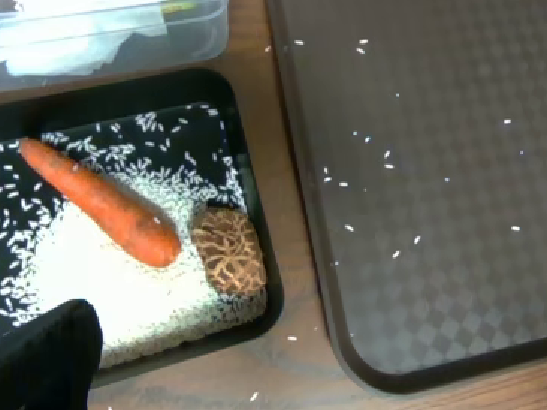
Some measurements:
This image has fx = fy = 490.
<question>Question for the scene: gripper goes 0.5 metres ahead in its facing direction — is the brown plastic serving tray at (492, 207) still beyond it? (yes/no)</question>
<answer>No.</answer>
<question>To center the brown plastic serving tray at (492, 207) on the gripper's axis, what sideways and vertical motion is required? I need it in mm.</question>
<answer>Right 127 millimetres / down 135 millimetres.</answer>
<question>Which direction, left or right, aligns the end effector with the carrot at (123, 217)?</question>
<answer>Left.</answer>
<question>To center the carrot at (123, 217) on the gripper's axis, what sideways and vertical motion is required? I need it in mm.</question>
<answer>Left 132 millimetres / down 103 millimetres.</answer>
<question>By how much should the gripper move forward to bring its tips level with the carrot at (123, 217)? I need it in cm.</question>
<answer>19 centimetres.</answer>
